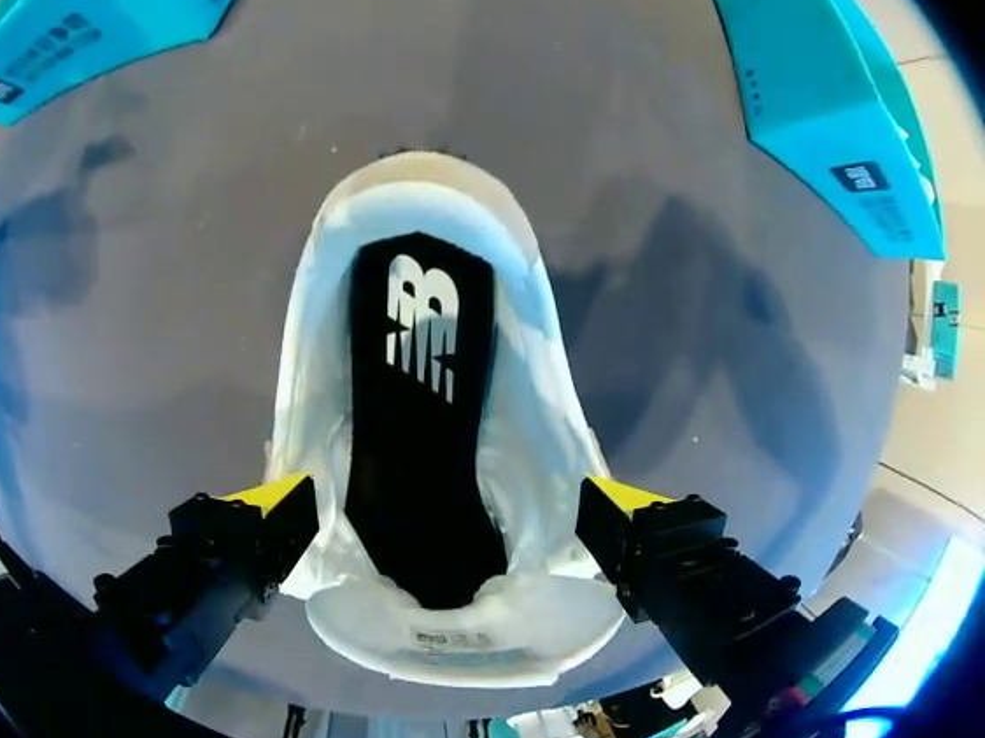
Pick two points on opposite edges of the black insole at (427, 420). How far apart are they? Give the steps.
Physical size ≈ 5.6 cm
Edges: (352, 424), (480, 418)
Size in the image = √((480 − 352)² + (424 − 418)²) = 128 px
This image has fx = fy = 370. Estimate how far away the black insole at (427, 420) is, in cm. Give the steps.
Depth = focal length × physical size / size in the image = 370 × 5.6 / 128 = 16.2 cm
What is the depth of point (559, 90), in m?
0.174
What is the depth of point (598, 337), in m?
0.200
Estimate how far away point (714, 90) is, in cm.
17.9
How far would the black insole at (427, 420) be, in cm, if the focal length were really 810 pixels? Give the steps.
Depth = focal length × physical size / size in the image = 810 × 5.6 / 128 = 35.4 cm
